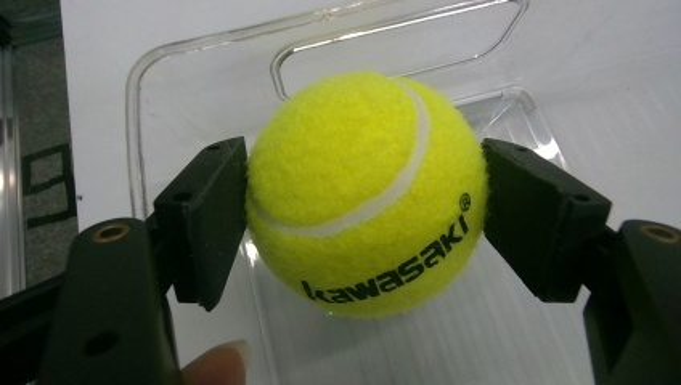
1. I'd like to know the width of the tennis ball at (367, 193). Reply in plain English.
To fit around the tennis ball at (367, 193), the fingers should spread 0.054 m.
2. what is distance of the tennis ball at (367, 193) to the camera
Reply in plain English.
Seen from the camera, the tennis ball at (367, 193) lies at a depth of 0.063 m.
